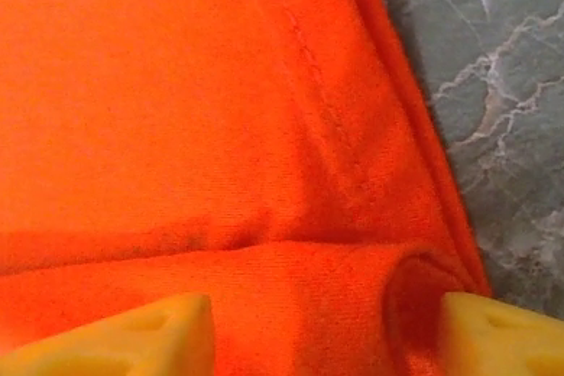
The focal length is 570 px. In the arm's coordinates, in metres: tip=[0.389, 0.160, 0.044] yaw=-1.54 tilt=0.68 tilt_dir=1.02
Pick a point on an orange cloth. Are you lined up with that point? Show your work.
Orange cloth: at (136, 91)
Spot straight below the gripper: (343, 308)
Error right in the picture ≈ -0.067 m
Error up in the picture ≈ 0.035 m
Picture right, in the arm's axes = (cos(yaw), sin(yaw)) = (cos(-1.54), sin(-1.54)) = (0.031, -1.000)
Picture up, in the arm's axes = (-sin(yaw), cos(yaw)) = (1.000, 0.031)
Move = error right * picture right + error up * picture up = -0.067 * (0.031, -1.000) + 0.035 * (1.000, 0.031) = (0.033, 0.068) m
Target = tip + move = (0.389, 0.160) + (0.033, 0.068) = (0.422, 0.228) m
Distance to move = sqrt(0.033^2 + 0.068^2) = 0.076 m
Lined up (within 0.02 m)? 0.076 >= 0.02, so no
